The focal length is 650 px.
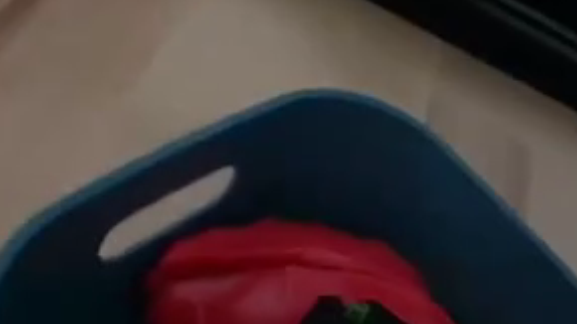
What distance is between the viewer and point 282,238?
0.132 m

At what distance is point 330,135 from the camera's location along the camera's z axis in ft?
0.460

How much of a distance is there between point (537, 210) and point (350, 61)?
0.087 m

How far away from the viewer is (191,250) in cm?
13.1

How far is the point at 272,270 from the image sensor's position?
0.127 metres

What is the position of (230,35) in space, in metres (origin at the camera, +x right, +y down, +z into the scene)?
(-0.020, -0.044, 0.232)

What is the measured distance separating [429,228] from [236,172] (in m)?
0.045

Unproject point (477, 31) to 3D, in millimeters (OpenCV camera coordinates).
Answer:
(77, -53, 271)

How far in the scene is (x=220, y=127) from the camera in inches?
4.82

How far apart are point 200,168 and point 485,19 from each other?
0.598 feet

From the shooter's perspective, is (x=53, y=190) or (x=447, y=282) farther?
(x=53, y=190)

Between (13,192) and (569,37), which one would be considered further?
(569,37)

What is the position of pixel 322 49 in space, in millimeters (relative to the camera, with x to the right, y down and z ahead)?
(13, -41, 244)

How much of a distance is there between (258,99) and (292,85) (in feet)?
0.052

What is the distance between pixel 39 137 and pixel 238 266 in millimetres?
82

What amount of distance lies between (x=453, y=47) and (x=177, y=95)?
12.6 centimetres

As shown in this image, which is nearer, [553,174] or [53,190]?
[53,190]

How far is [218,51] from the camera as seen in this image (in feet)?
0.738

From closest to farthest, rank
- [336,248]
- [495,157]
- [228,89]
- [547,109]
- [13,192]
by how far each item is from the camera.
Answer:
[336,248] < [13,192] < [228,89] < [495,157] < [547,109]

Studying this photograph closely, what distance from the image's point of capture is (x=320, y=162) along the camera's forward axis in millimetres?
144

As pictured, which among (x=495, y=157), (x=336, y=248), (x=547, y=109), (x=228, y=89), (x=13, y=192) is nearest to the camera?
(x=336, y=248)

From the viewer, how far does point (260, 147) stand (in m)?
0.135

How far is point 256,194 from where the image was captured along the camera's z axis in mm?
144
